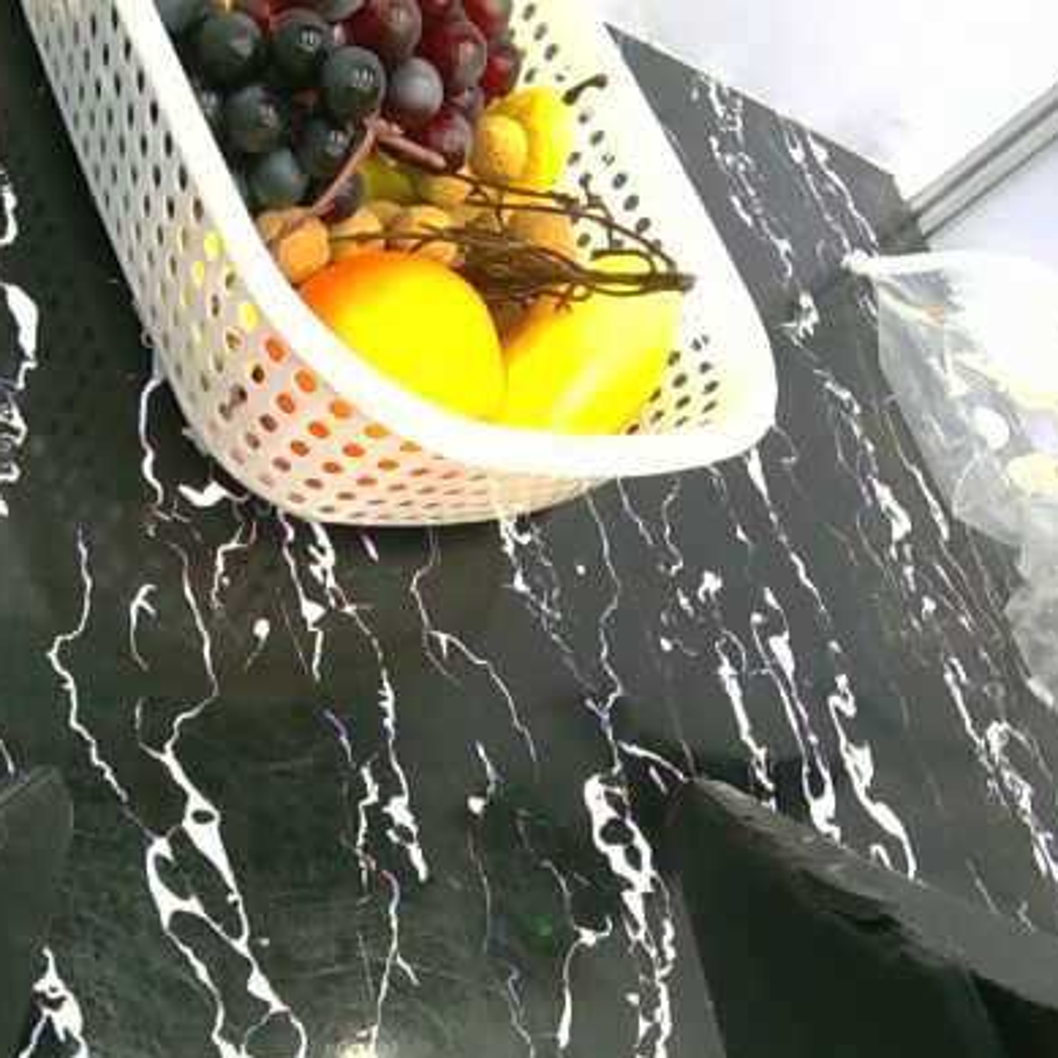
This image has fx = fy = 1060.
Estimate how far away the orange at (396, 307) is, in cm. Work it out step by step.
Physical size ≈ 6.3 cm
Endpoints: (335, 263), (503, 384)
Size in pixels = sqrt((503 - 335)^2 + (384 - 263)^2) = 207 px
Distance = focal length * physical size / size in pixels = 1060 * 6.3 / 207 = 32.3 cm
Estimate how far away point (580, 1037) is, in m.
0.332
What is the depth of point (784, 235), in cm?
69.3
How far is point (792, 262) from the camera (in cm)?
68.2
